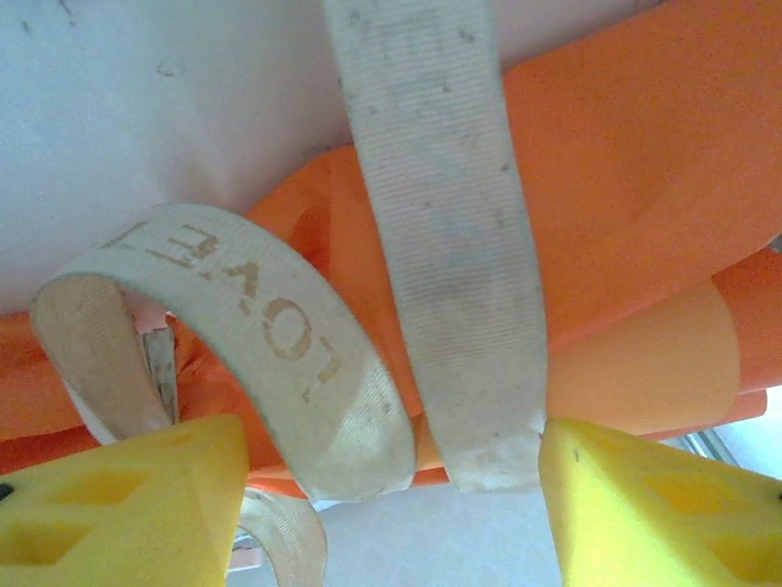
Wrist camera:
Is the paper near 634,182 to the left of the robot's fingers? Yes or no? No.
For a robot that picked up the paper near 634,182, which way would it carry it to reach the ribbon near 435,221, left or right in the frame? left
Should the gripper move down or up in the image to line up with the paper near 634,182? up
